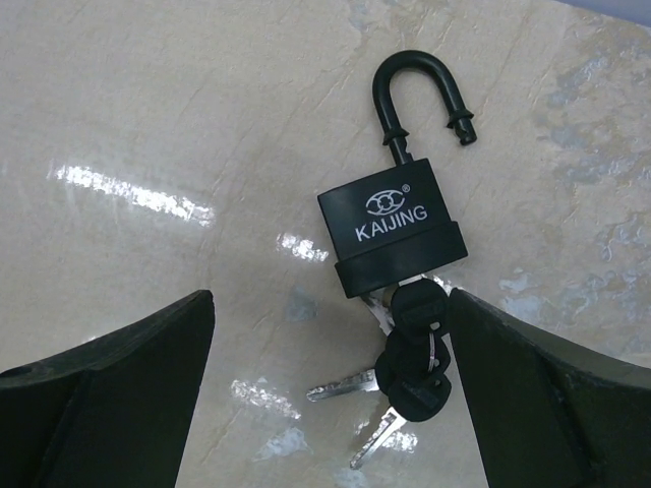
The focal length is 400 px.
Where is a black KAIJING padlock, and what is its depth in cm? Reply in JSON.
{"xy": [394, 233], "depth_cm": 17.1}
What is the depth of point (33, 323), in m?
0.201
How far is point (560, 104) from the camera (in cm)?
19.4
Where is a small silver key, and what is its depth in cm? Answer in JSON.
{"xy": [364, 381], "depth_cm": 19.9}
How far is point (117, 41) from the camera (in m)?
0.196
